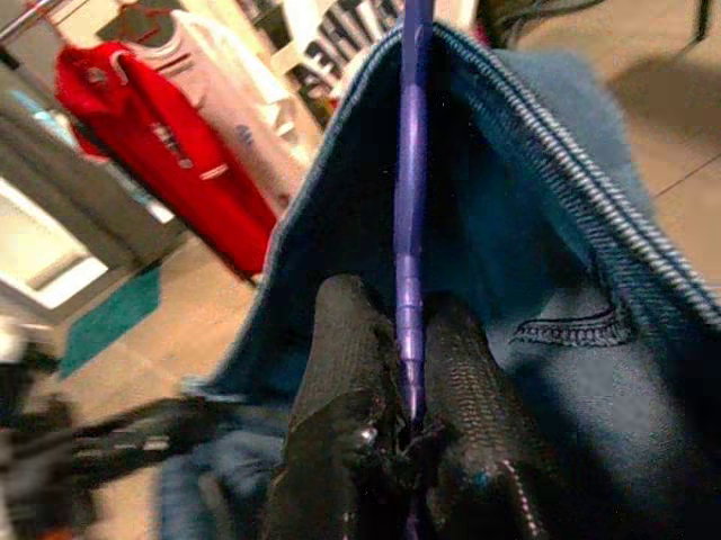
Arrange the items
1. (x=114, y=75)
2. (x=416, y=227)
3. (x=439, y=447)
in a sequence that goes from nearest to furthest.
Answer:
(x=439, y=447), (x=416, y=227), (x=114, y=75)

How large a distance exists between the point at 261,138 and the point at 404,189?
0.801 meters

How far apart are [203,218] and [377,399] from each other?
3.171 ft

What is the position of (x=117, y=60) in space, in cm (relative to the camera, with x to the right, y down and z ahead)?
(-38.8, -33.3, 73.5)

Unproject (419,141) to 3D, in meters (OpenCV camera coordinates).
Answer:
(0.013, -0.025, 0.091)

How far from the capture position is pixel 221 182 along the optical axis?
83.6 centimetres

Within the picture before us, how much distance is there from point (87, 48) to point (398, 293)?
2.936 ft

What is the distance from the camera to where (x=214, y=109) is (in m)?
0.847

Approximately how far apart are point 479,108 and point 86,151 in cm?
98.5

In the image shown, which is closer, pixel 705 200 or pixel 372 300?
pixel 372 300

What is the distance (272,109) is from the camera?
0.784m

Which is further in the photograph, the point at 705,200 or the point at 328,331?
the point at 705,200

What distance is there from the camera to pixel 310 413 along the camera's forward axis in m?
0.063

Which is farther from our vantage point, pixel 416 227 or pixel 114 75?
pixel 114 75

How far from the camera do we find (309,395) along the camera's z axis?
0.212ft

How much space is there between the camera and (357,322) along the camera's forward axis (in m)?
0.074

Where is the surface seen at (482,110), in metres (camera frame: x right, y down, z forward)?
(0.027, -0.034, 0.098)

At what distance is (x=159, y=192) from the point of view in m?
0.931

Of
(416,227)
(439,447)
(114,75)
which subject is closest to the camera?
(439,447)

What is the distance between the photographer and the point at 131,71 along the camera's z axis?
0.740 metres

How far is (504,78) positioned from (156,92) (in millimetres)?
779

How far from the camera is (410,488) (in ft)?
0.199
